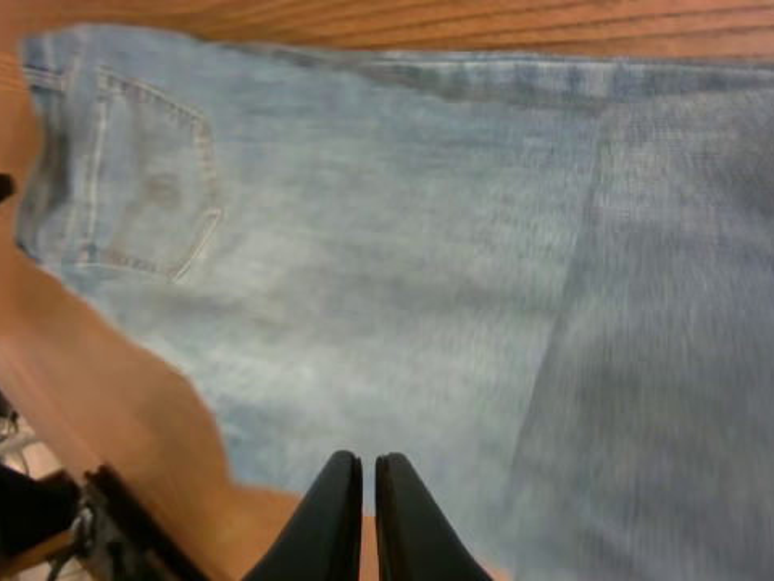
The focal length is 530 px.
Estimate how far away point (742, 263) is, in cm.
16.8
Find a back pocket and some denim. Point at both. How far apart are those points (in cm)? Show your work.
Back pocket: pixel (153, 188), depth ~ 36.0 cm
Denim: pixel (508, 265), depth ~ 22.0 cm
Gap across the image ~ 21.5 cm
Depth gap = 36.0 - 22.0 = 14.0 cm
Distance = sqrt(gap across the image**2 + depth gap**2) = sqrt(21.5**2 + 14.0**2) = 25.7 cm
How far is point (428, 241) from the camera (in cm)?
24.3
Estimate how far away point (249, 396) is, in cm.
31.4
